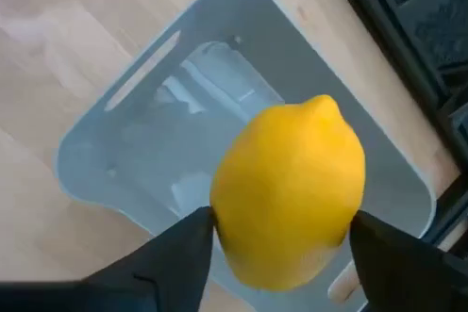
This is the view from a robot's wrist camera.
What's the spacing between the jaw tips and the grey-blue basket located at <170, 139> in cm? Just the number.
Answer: 14.3
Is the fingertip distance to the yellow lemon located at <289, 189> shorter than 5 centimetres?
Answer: yes
